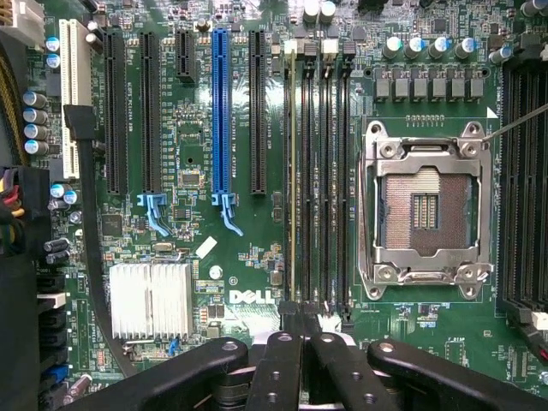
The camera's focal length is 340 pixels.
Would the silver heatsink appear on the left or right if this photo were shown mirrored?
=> Right
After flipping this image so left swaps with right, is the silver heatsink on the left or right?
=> Right
